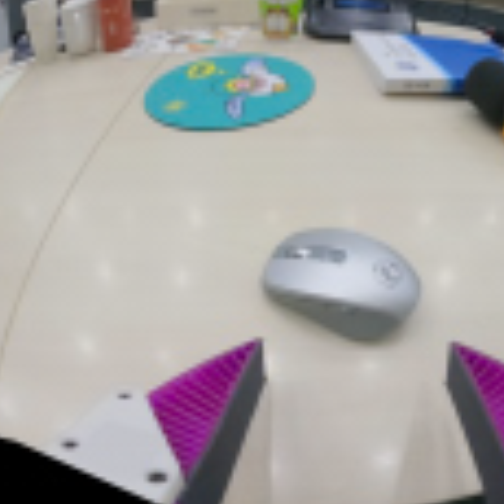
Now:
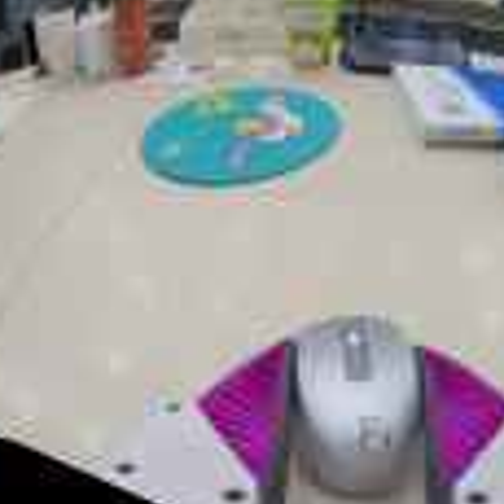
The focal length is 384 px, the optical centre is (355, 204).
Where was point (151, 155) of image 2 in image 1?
[157, 111]
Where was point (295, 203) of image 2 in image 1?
[290, 140]
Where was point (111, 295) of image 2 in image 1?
[151, 217]
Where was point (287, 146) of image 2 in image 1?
[274, 99]
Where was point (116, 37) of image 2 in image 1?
[100, 14]
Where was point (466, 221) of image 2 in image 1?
[424, 148]
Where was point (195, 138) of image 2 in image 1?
[193, 95]
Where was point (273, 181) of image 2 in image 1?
[269, 125]
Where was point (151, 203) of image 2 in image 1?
[168, 148]
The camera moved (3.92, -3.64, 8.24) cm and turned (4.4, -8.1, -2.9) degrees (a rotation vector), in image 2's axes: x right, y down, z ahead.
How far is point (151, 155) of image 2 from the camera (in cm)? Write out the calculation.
In image 1: (157, 111)
Lens distortion: too large to triangulate
Depth by eye ≈ 34.5 cm
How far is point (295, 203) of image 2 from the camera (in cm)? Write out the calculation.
In image 1: (290, 140)
Lens distortion: small
Corrected for the turn = (290, 140) rotated by (-4.4, 8.1, 2.9) degrees = (348, 169)
Disparity in x = 348 - 295 = 53 px
Pixels from centre = 348 - 355 = -7 px
Depth = (focal length * move right - pixels from centre * move ahead) / disparity = (384 * 3.92 - (-7) * 8.24) / 53 = (1505.28 - (-57.68)) / 53 = 1562.96 / 53 = 29.5 cm
